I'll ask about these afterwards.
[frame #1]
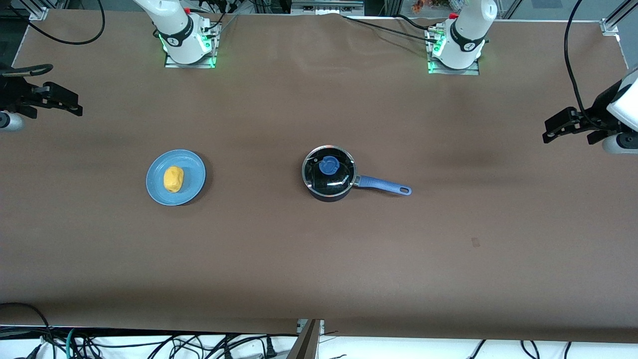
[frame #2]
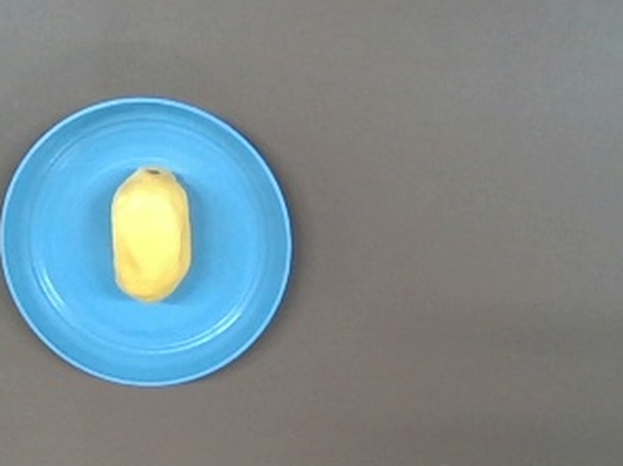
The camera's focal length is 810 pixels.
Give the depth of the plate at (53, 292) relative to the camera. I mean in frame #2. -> 55.8 cm
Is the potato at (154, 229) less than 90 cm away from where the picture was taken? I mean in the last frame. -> yep
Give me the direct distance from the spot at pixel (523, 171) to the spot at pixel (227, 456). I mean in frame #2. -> 29.6 cm
